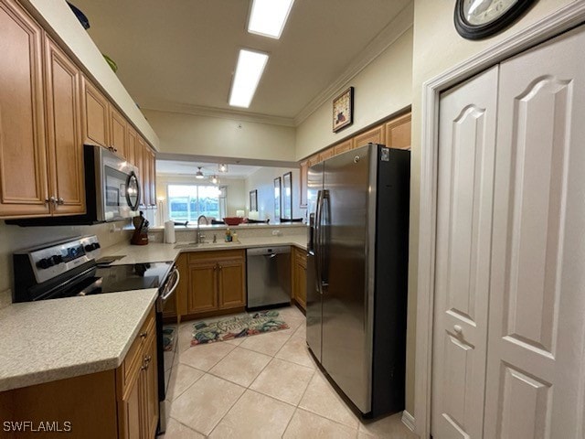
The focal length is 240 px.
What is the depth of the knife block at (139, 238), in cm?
298.2
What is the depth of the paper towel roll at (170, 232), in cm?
316.6
